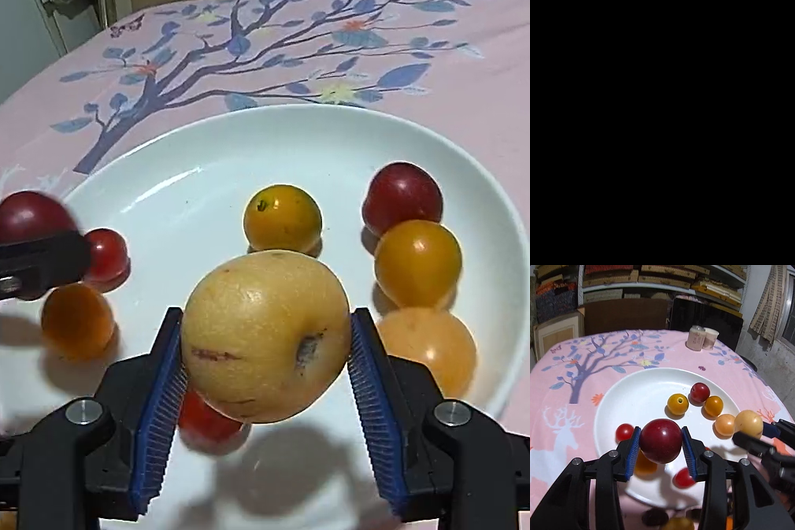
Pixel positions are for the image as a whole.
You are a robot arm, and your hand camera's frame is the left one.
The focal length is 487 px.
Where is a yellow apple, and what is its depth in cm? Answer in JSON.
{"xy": [268, 340], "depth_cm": 9.4}
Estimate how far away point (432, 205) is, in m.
0.213
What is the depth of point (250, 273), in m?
0.103
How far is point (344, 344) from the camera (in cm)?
11.0
